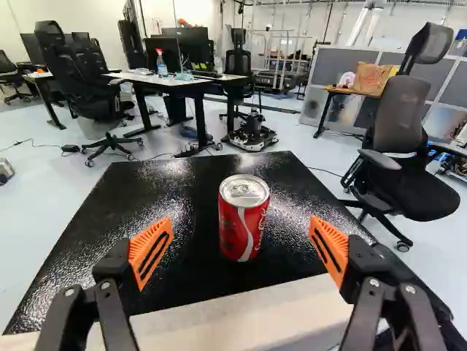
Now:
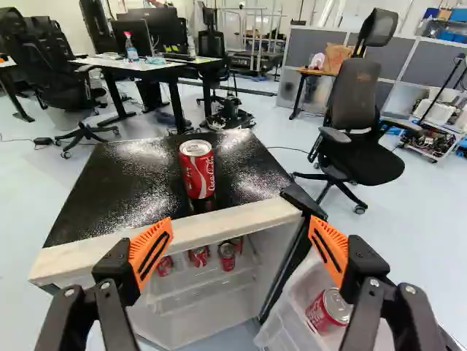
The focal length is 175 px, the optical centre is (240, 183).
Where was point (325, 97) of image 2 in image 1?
[354, 116]
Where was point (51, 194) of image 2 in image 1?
[70, 202]
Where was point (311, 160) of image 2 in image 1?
[345, 185]
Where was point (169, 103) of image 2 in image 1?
[193, 117]
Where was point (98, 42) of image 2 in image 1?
[131, 58]
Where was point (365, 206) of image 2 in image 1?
[410, 243]
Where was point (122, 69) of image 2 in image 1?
[152, 84]
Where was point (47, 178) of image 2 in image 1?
[69, 186]
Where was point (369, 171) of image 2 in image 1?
[420, 204]
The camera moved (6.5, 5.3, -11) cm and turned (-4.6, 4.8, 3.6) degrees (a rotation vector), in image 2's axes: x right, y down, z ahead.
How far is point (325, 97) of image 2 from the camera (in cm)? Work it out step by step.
Match in image 1: (354, 116)
Lens distortion: small
Without the rotation = (354, 116) rotated by (4.6, -4.8, -3.6) degrees = (333, 97)
Disparity in x = 333 - 325 = 8 px, too small to triangulate
Depth by eye ≈ 301.7 cm
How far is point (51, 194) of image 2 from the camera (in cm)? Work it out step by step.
Match in image 1: (70, 202)
Lens distortion: too large to triangulate
Depth by eye ≈ 139.2 cm
